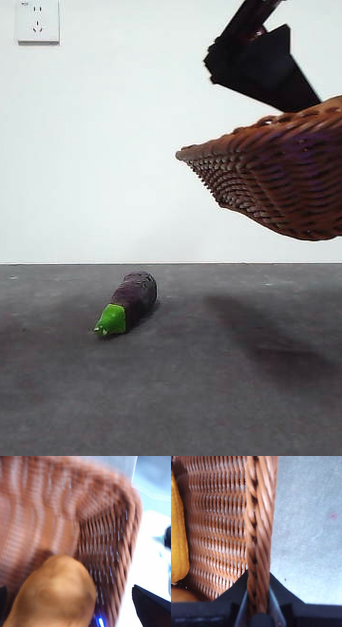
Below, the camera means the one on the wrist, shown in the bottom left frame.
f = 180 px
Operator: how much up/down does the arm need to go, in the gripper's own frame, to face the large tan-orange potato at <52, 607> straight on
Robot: 0.016 metres down
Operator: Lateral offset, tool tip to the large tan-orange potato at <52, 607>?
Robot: 0.013 metres to the left
